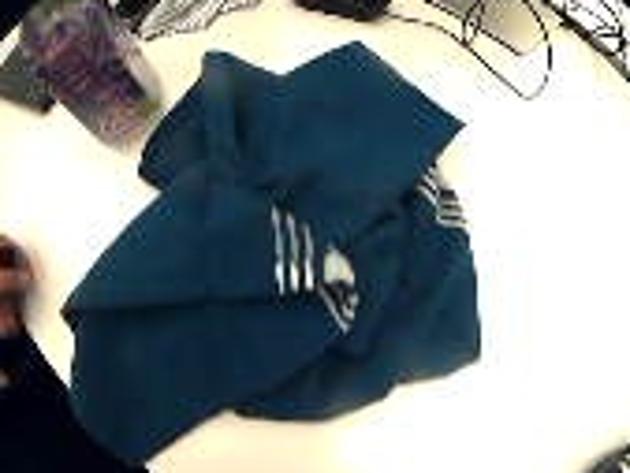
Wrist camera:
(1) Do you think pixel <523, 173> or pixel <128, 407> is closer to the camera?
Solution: Looks like pixel <128, 407>.
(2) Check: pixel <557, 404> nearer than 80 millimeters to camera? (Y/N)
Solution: N
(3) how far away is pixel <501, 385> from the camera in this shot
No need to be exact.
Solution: Roughly 159 millimeters from the viewpoint.
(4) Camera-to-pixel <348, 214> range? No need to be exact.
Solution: The camera is 156 millimeters from pixel <348, 214>.
